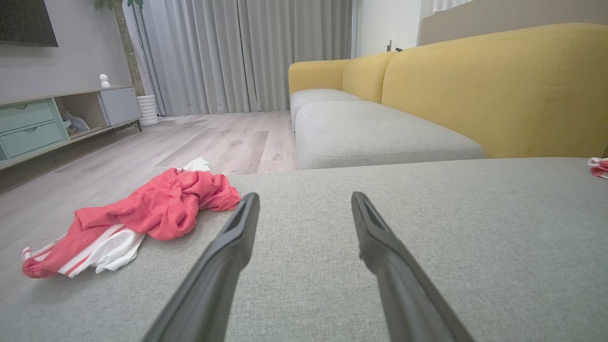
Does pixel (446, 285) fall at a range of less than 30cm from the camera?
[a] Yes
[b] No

a

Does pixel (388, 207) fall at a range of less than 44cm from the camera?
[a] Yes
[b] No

a

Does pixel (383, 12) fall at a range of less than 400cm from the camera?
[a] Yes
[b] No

a

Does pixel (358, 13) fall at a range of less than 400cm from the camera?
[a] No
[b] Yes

b

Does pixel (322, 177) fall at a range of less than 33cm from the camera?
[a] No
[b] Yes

a

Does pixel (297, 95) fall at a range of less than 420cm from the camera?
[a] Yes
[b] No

a

